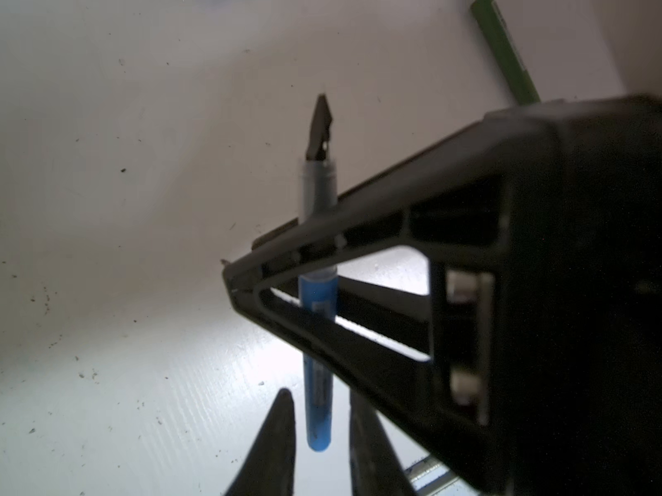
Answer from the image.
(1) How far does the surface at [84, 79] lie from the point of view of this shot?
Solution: 13.9 cm
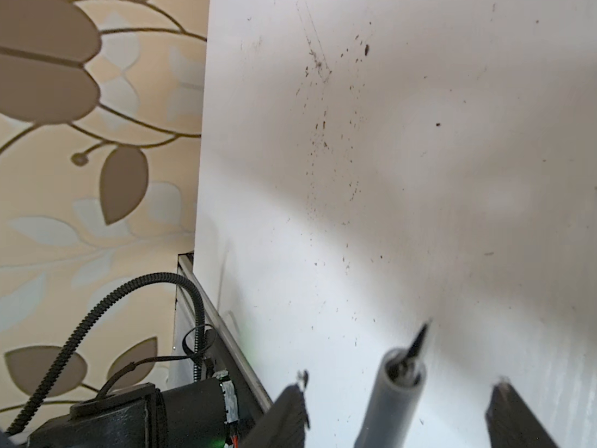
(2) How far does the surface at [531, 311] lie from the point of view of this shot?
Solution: 12.3 cm
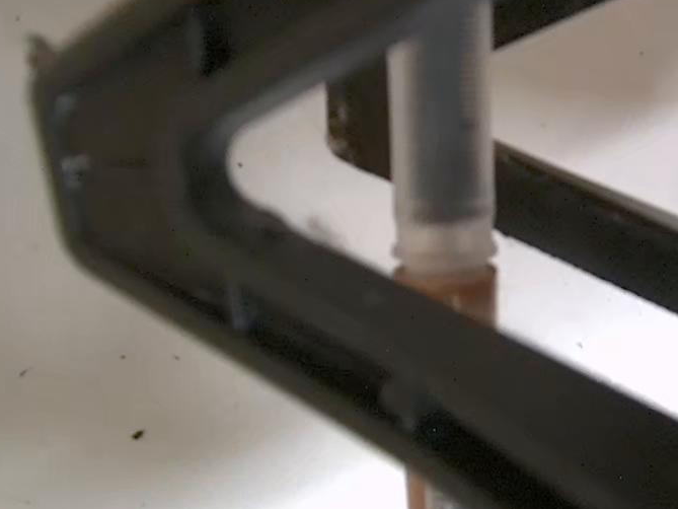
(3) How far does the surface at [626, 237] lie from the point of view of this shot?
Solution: 9.2 cm
